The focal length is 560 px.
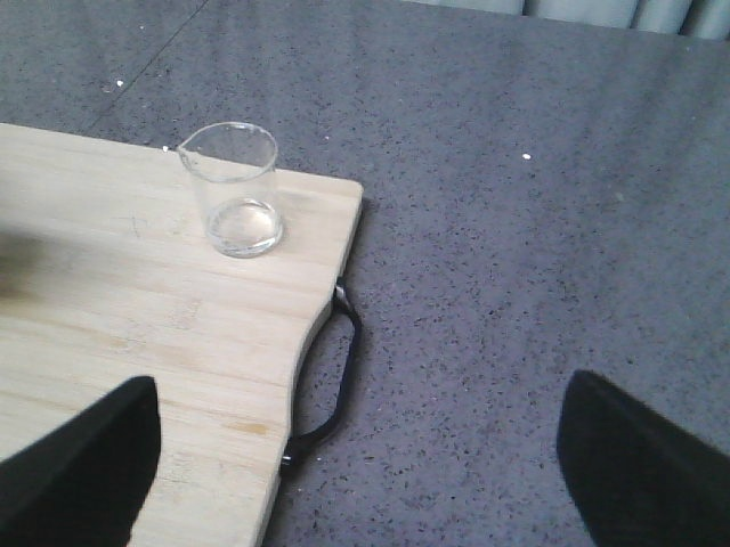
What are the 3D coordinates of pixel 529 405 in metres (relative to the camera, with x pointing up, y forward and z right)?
(-0.072, 0.282, 0.081)

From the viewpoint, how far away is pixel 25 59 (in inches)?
18.85

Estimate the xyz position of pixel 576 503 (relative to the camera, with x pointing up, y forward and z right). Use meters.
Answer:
(-0.049, 0.113, 0.042)

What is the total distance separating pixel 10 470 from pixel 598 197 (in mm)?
387

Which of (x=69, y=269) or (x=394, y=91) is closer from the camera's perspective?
(x=69, y=269)

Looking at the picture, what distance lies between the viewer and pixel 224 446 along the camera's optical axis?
24.2 cm

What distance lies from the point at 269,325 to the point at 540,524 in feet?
0.51

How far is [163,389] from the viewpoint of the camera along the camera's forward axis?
259mm

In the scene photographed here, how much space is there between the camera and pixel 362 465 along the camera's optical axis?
0.843 feet

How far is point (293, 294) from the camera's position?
0.987ft

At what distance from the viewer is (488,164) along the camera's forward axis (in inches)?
16.33

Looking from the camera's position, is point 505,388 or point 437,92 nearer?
point 505,388

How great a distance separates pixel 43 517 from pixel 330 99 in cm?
42.2

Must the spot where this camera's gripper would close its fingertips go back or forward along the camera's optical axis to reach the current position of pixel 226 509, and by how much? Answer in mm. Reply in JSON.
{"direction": "forward", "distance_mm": 107}

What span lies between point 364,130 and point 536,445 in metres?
0.27

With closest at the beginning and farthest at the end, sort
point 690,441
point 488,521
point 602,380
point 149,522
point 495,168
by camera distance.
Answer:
point 690,441 < point 602,380 < point 149,522 < point 488,521 < point 495,168

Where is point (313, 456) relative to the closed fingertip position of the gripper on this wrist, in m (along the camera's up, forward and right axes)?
(-0.058, 0.142, -0.027)

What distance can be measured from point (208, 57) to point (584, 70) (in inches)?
13.40

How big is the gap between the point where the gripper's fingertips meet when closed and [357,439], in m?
0.16

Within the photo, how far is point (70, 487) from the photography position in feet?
0.27

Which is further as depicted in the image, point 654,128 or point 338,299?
point 654,128

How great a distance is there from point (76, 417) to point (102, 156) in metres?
0.32

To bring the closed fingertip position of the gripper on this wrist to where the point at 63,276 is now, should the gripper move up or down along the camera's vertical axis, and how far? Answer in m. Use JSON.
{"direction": "up", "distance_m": 0.024}

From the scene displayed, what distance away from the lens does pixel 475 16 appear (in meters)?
0.58

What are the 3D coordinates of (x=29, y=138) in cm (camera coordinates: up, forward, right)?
(8.3, 38.0, -23.0)

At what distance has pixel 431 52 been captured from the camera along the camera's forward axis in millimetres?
525

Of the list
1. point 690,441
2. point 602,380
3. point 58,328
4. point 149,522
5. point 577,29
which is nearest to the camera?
point 690,441
